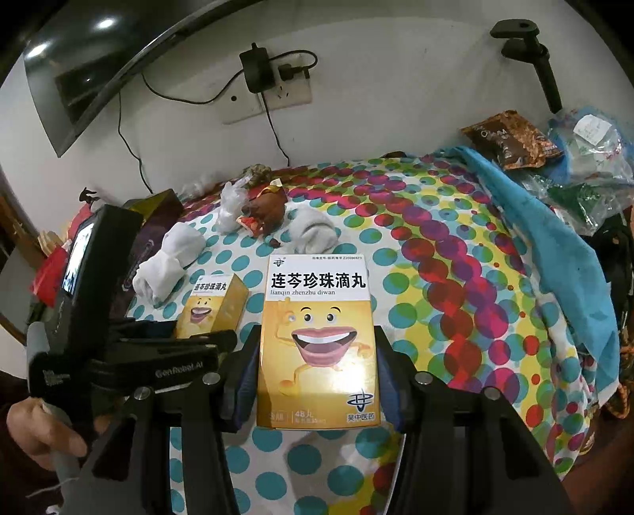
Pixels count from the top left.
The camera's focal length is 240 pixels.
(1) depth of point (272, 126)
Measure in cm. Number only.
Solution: 37.0
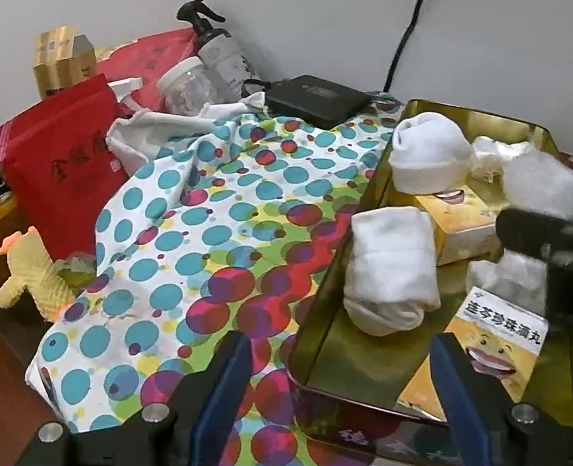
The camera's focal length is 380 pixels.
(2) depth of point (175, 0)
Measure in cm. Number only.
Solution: 54.9
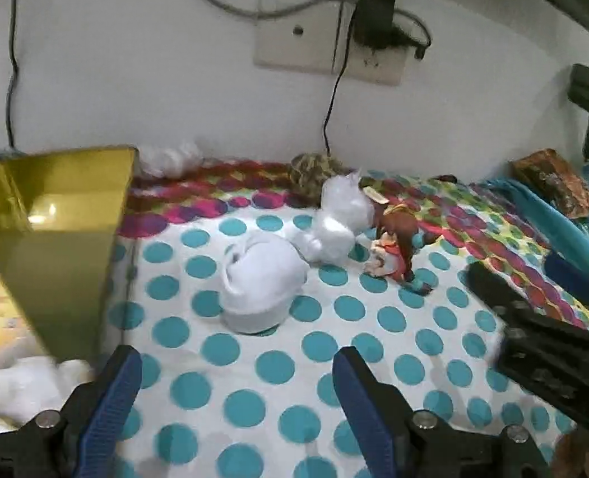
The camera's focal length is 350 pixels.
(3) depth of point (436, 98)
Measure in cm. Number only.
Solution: 39.4
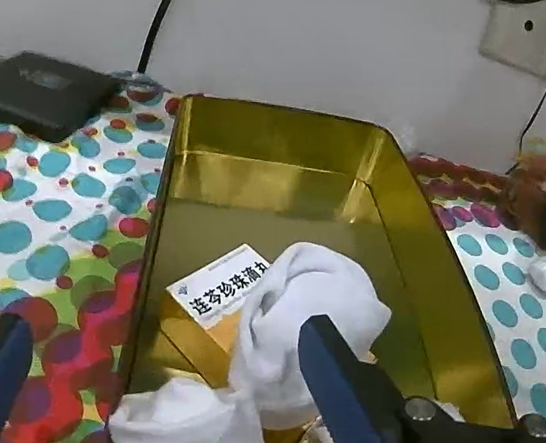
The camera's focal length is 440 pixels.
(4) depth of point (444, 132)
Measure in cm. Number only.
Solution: 42.7
